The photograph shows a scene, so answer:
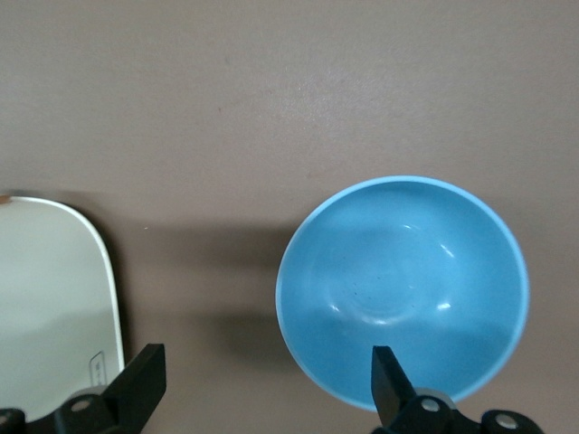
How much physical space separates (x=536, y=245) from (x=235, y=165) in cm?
20.8

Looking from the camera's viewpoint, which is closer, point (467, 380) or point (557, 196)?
point (467, 380)

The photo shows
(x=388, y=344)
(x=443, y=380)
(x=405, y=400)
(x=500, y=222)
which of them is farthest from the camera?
(x=388, y=344)

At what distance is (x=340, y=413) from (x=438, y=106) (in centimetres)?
22.7

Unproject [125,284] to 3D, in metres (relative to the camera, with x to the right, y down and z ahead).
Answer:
(-0.123, 0.047, 0.256)

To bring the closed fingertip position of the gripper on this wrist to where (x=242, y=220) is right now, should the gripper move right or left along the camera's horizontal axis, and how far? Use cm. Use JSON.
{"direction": "left", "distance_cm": 2.4}

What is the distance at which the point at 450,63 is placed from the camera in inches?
8.57

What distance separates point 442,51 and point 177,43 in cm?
17.0

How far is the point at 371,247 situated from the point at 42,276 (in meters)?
0.192

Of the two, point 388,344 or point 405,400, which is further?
point 388,344

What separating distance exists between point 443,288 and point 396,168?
0.273 ft

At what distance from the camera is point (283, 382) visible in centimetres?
25.9

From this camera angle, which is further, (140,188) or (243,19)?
(140,188)

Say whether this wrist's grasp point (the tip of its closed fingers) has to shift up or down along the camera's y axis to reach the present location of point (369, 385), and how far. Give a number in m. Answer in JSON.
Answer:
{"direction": "down", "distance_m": 0.039}

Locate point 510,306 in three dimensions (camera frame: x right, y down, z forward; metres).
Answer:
(0.121, 0.048, 0.193)

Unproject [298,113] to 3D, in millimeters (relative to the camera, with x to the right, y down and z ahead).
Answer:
(4, -70, 229)

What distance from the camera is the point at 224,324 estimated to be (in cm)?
25.5

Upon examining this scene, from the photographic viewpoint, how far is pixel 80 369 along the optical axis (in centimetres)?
21.1

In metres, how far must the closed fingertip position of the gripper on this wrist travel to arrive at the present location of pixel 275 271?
0.087

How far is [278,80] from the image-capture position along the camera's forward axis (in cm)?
22.7

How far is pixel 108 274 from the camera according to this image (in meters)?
0.242

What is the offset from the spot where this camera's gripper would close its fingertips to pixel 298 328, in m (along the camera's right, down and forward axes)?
(0.014, 0.001, 0.043)

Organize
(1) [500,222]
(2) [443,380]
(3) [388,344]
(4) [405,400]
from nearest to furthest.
(4) [405,400] < (1) [500,222] < (2) [443,380] < (3) [388,344]

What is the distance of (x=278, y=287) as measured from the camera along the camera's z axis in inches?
7.62

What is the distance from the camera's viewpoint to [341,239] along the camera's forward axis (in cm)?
21.9

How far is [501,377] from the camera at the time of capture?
24.7 centimetres

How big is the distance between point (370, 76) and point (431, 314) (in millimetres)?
158
